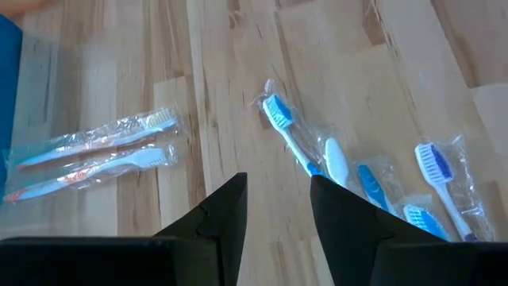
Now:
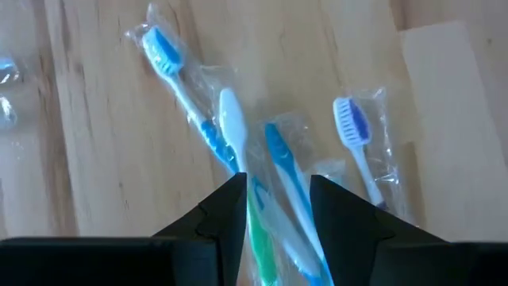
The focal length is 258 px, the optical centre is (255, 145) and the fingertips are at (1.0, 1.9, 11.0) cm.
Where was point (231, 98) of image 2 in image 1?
[333, 146]
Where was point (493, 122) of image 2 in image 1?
out of view
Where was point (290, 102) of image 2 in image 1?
[379, 148]
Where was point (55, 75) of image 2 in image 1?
[199, 129]
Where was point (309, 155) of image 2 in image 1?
[398, 190]
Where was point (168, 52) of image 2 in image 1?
[284, 112]
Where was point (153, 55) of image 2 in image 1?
[272, 114]
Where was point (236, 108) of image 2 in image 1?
[337, 153]
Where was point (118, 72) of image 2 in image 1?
[243, 127]
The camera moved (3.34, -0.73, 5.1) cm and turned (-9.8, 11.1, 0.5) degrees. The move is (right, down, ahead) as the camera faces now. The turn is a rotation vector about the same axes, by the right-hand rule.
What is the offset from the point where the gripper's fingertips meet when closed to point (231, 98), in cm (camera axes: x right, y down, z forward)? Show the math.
Match in image 1: (333, 146)
Lens distortion: small
Without the rotation = (333, 146) rotated by (9.8, -11.1, -0.5) degrees = (281, 102)
Parallax in x = 281 - 231 = 50 px
Pixels from centre = 281 - 255 = 26 px
Depth = (focal length * move right - pixels from centre * move ahead) / parallax = (258 * 3.34 - 26 * 5.1) / 50 = (861.72 - 132.6) / 50 = 729.12 / 50 = 14.6 cm
Right of the camera = (x - centre x) * depth / focal length = (231 - 255) * 14.6 / 258 = -1.4 cm
Down from the camera = (y - centre y) * depth / focal length = (98 - 145) * 14.6 / 258 = -2.7 cm
From the fingertips = (right, down, depth) - fingertips = (-1.4, -2.7, 14.6) - (1.0, 1.9, 11.0) = (-2.4, -4.6, 3.6) cm
If I closed now, would that point be between the fingertips? no
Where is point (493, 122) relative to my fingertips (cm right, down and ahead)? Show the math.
Match in image 1: out of view, so can't triangulate
Estimated depth ~ 15.6 cm
Right of the camera ~ 14.6 cm
Down from the camera ~ -1.4 cm
From the fingertips = (right, down, depth) - fingertips = (14.6, -1.4, 15.6) - (1.0, 1.9, 11.0) = (13.6, -3.3, 4.6) cm
If I closed now, would that point be between the fingertips? no
